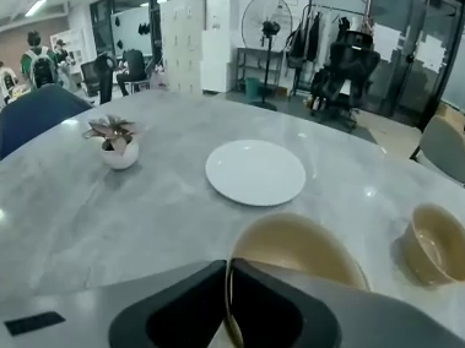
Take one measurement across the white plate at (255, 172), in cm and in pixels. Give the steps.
Physical size ≈ 15.4 cm
Edges: (205, 173), (306, 173)
Size in the image = 306 − 205 = 101 px
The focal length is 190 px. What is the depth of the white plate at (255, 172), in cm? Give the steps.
Distance from the camera = focal length × physical size ÷ size in the image = 190 × 15.4 ÷ 101 = 29.0 cm
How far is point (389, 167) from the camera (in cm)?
31.3
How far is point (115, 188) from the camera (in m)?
0.255
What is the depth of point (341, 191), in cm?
26.0
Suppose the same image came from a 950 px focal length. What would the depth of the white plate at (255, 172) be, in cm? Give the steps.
Distance from the camera = focal length × physical size ÷ size in the image = 950 × 15.4 ÷ 101 = 144.9 cm
